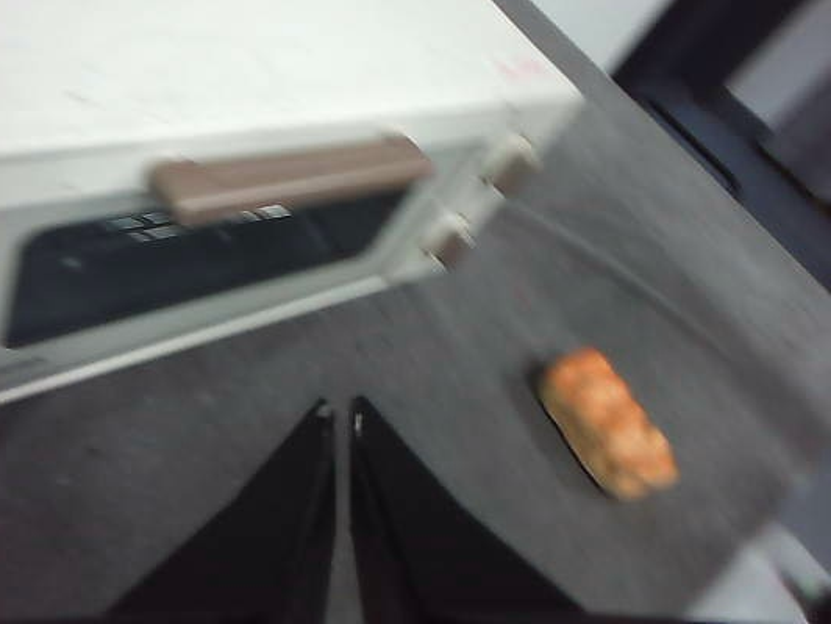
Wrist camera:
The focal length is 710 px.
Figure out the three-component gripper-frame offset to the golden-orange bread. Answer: 189 mm to the right; 227 mm down; 304 mm forward
